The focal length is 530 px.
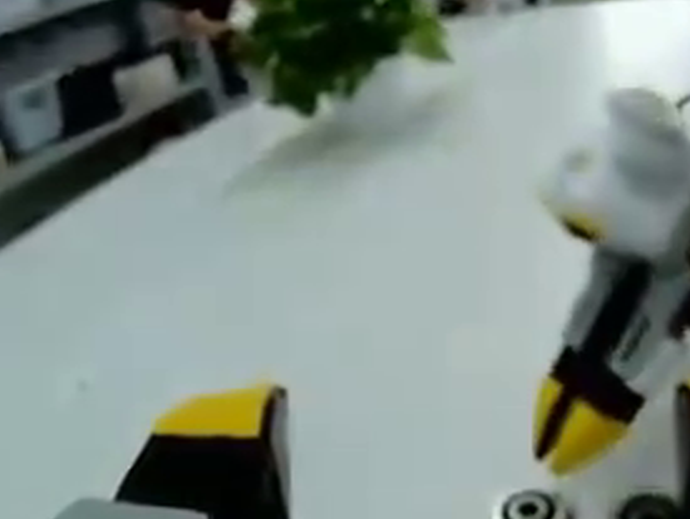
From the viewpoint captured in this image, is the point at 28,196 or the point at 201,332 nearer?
the point at 201,332

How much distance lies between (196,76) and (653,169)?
101.60 inches

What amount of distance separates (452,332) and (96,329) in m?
0.42

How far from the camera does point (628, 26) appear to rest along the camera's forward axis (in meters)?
1.16

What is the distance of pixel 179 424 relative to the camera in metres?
0.10

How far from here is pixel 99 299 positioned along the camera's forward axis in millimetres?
655

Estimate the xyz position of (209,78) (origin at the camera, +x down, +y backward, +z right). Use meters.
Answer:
(-0.791, -2.319, -0.651)

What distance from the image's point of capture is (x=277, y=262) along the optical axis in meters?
0.62

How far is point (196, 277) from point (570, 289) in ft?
1.40

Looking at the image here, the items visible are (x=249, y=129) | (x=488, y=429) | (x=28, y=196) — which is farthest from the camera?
(x=28, y=196)

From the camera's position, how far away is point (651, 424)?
11.46 inches

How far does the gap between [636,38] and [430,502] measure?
116.3 centimetres

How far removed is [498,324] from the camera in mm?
423

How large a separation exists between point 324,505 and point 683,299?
0.818 feet

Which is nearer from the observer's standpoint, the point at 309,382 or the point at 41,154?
the point at 309,382

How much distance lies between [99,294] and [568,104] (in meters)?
0.77

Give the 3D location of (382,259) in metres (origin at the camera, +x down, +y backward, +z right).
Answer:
(0.000, -0.563, 0.039)

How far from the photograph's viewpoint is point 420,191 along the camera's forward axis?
0.67 meters

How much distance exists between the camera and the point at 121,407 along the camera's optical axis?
0.46 m

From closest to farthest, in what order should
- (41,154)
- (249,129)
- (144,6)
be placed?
(249,129), (41,154), (144,6)

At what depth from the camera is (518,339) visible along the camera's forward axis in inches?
15.77

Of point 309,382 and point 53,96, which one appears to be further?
point 53,96

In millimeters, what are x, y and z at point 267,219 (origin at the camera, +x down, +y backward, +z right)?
(-52, -730, -107)
